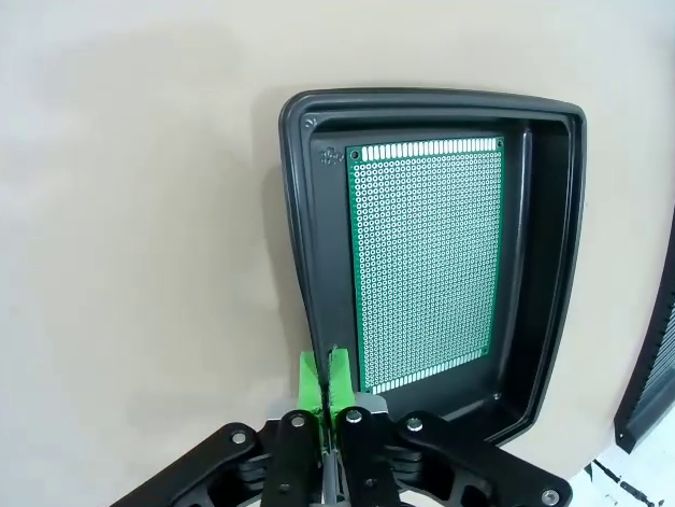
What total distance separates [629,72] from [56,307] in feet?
1.11

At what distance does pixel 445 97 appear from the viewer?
11.9 centimetres

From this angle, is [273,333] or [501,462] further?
[273,333]

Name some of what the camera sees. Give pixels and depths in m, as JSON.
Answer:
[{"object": "perforated board", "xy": [428, 266], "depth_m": 0.156}]

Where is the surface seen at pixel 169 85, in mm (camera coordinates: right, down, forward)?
(-54, -54, 109)

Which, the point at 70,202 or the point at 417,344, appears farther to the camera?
the point at 417,344

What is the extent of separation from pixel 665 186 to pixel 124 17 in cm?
38.2

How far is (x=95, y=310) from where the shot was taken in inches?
4.78

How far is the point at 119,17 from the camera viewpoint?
0.312 feet

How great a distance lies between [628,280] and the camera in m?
0.26

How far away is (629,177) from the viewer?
0.22 metres

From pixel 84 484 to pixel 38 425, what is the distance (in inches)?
1.67

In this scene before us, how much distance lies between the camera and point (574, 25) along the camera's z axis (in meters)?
0.16

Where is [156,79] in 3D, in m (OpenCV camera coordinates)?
(-0.058, -0.056, 0.107)

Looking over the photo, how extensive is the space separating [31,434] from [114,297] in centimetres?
8.7

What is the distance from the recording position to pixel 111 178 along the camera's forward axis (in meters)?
0.11

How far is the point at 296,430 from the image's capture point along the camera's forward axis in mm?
97

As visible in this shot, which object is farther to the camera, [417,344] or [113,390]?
[417,344]
